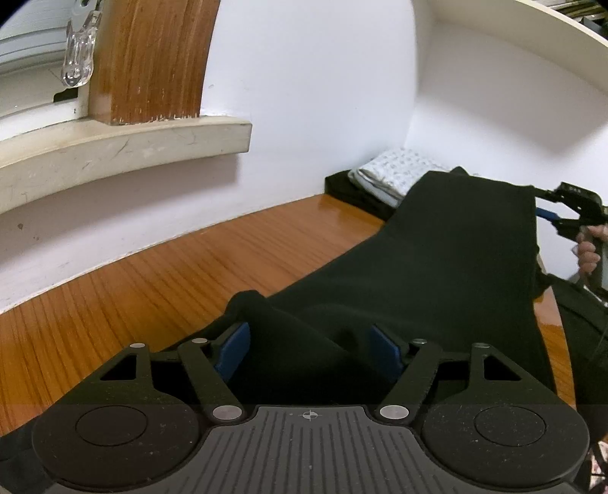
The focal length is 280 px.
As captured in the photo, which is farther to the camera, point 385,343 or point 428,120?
point 428,120

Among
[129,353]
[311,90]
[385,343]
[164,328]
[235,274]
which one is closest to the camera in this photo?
[129,353]

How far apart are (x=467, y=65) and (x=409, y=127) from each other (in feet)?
0.749

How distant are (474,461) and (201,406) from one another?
6.4 centimetres

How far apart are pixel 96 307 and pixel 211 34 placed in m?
0.217

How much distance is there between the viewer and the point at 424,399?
0.065 m

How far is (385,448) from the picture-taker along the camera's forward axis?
0.156ft

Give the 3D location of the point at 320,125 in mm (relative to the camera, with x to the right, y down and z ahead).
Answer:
(13, -181, 356)

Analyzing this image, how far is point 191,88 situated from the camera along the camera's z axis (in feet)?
0.568

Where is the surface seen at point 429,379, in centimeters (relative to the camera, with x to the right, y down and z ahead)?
(3.4, 3.4, 7.2)

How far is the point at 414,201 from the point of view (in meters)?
0.377

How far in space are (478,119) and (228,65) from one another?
0.584m

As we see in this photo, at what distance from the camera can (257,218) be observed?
0.319 m

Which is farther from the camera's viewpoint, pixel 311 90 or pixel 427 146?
pixel 427 146

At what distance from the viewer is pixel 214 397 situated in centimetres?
6.5

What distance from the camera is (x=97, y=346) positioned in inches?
5.39

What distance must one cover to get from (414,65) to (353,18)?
0.267 metres

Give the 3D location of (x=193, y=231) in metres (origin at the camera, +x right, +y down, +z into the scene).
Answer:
(-0.116, -0.029, 0.268)

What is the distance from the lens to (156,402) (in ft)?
0.195

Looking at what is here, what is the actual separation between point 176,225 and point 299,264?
12.2cm

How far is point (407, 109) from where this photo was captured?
555 mm

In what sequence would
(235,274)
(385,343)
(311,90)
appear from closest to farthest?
(385,343), (235,274), (311,90)
